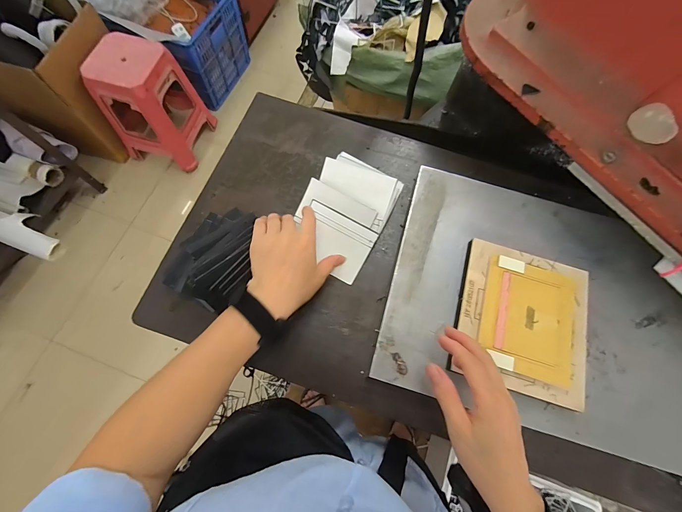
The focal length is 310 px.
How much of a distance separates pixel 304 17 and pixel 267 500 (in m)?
1.222

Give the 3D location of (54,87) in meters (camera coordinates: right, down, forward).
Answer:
(-1.141, -0.670, 1.220)

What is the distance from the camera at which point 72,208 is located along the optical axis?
1.497 m

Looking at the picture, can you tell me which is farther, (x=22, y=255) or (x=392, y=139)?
(x=22, y=255)

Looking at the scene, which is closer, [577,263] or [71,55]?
[577,263]

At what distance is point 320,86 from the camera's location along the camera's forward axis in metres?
1.133

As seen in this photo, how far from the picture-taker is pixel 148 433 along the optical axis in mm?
274

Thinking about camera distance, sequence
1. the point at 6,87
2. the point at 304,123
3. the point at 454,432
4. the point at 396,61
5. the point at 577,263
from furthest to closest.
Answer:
the point at 6,87, the point at 396,61, the point at 304,123, the point at 577,263, the point at 454,432

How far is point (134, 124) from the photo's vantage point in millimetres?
1588

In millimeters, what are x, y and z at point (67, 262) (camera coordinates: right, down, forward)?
(-1269, 31, 1420)

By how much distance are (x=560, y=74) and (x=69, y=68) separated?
169.2 centimetres

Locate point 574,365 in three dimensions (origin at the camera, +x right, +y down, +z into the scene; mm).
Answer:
(283, 132, 371)

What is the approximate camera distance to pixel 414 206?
1.492 ft

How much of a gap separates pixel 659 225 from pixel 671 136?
0.334ft

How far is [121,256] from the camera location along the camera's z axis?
137.6 centimetres

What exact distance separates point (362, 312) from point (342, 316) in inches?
1.11

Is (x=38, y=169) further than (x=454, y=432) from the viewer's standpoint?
Yes

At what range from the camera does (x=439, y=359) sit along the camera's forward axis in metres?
0.385

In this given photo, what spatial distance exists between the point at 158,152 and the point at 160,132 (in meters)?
0.192

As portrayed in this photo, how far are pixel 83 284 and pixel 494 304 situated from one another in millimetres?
1634

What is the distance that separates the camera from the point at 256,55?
1.922 metres

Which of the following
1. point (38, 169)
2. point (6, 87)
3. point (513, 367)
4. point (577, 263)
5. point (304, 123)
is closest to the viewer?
point (513, 367)

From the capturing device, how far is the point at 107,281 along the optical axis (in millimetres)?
1326
